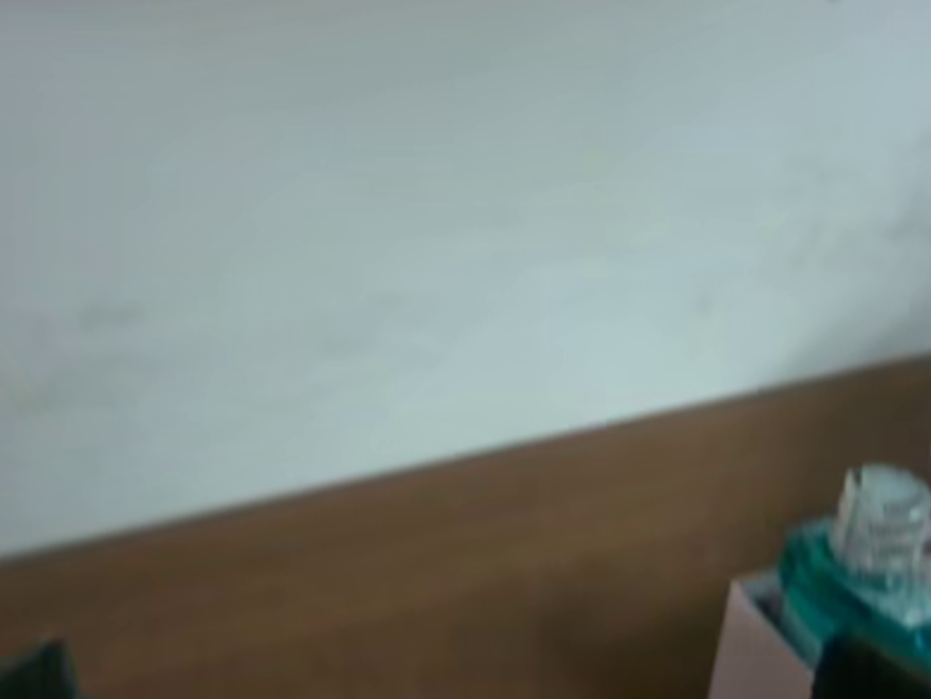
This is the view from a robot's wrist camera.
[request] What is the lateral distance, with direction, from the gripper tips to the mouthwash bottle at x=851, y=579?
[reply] About 0.163 m to the right.
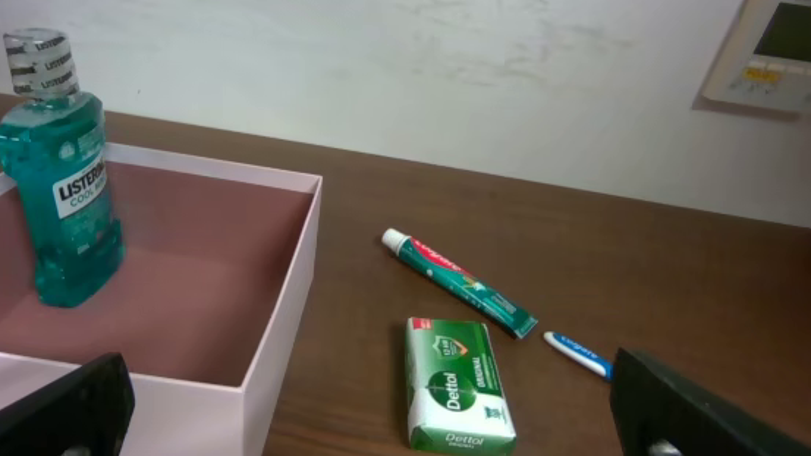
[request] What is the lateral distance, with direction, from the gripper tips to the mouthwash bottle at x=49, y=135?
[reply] About 0.176 m to the left.
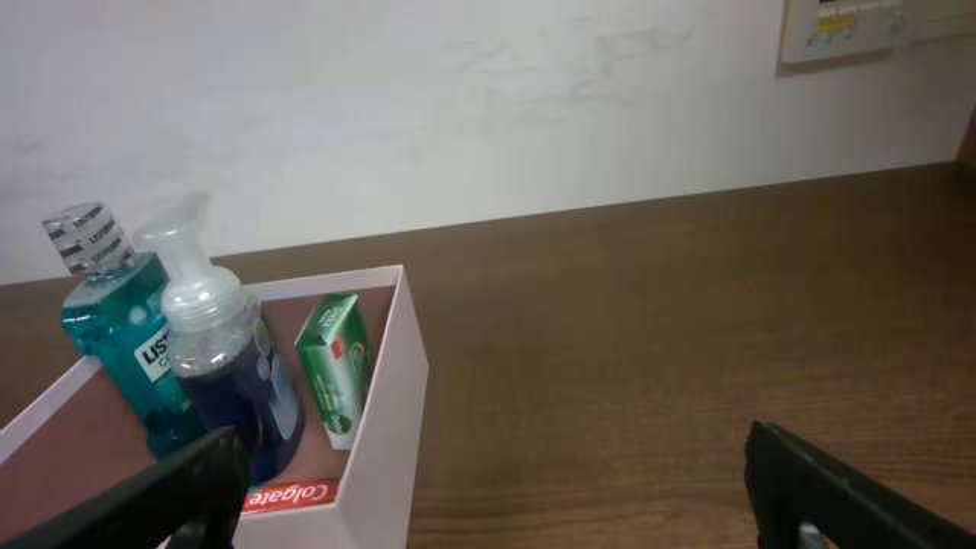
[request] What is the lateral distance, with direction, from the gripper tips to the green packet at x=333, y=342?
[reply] About 0.089 m to the left.
